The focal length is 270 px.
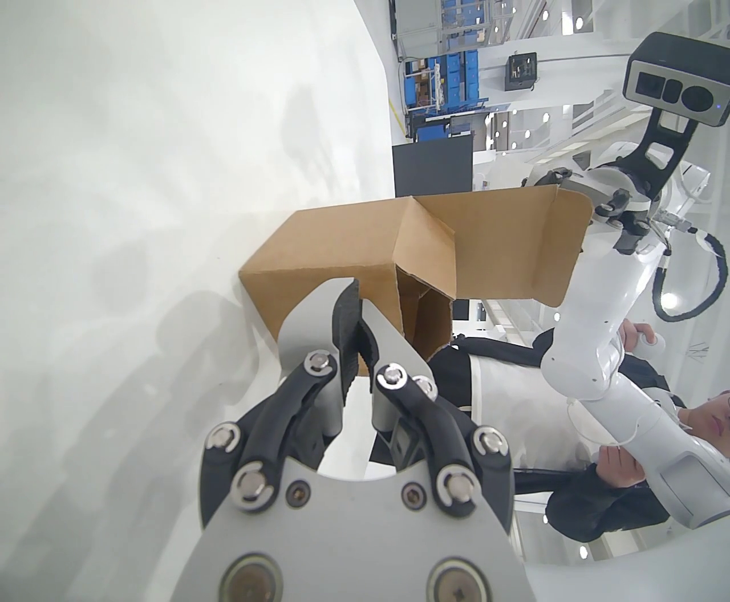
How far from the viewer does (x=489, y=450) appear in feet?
0.23

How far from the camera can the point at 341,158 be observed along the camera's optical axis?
0.29m

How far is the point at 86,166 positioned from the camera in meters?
0.08

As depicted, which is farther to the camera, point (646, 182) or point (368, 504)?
point (646, 182)

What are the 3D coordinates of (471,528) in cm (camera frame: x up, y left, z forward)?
(-4.5, -2.3, 5.2)

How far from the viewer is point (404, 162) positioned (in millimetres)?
1067

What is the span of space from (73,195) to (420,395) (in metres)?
0.12

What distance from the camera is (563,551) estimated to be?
11.528 ft

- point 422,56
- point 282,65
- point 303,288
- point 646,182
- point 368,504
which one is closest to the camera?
point 368,504

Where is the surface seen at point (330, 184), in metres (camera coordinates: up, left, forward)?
(0.114, 0.024, 0.256)

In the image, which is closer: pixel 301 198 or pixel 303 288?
pixel 303 288

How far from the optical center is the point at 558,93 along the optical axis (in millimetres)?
5185

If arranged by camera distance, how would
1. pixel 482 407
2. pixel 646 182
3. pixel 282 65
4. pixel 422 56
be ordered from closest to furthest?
pixel 282 65
pixel 646 182
pixel 482 407
pixel 422 56

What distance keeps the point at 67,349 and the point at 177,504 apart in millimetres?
73

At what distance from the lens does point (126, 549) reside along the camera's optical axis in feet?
0.27

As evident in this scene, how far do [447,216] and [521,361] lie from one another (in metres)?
0.70

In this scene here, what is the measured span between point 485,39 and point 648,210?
23.555 ft

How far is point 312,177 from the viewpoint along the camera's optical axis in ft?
0.73

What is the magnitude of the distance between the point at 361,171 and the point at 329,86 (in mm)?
115

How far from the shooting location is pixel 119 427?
8.4 cm

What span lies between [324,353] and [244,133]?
130 mm

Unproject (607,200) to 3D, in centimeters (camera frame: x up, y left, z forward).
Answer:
(7.4, -17.9, 18.3)

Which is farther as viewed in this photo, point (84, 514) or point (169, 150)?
point (169, 150)
